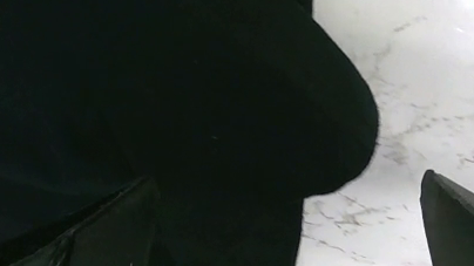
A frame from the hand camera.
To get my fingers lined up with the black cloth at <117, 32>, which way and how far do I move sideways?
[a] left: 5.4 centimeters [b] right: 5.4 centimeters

[a]

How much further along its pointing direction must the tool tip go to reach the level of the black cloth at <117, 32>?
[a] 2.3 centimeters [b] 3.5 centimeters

[b]

